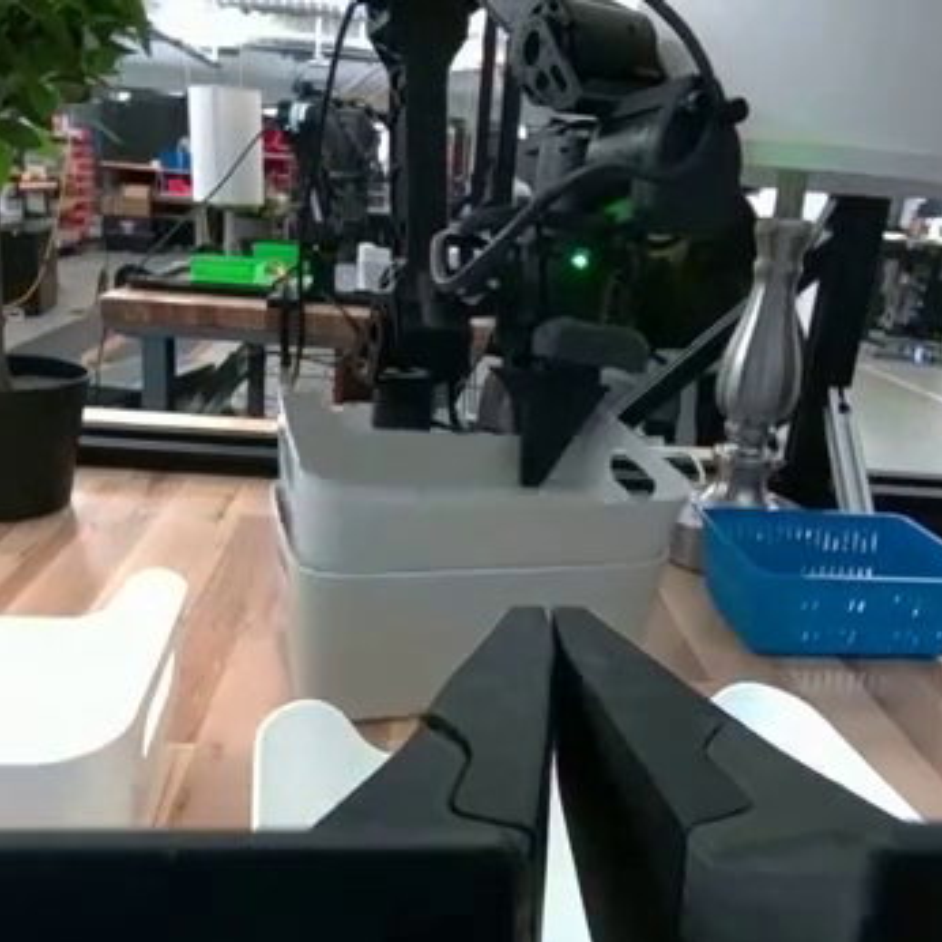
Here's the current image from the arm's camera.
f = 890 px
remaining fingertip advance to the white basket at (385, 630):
273 millimeters.
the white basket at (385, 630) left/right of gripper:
Left.
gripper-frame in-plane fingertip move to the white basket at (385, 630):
56 millimeters left and 146 millimeters down.
